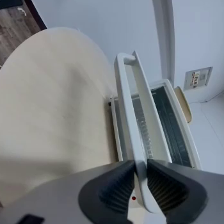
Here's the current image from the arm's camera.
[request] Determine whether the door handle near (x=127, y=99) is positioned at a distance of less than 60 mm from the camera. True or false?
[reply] false
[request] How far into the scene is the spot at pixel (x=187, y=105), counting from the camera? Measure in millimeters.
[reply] The spot at pixel (x=187, y=105) sits about 280 mm away.
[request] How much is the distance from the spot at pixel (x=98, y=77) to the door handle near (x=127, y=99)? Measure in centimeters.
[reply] roughly 30.6 cm
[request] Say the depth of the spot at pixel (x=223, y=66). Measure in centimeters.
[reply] Depth: 86.5 cm.
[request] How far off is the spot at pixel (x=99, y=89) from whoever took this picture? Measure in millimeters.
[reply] It's about 385 mm away.
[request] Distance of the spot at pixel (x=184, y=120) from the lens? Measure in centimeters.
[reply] About 23.9 cm.
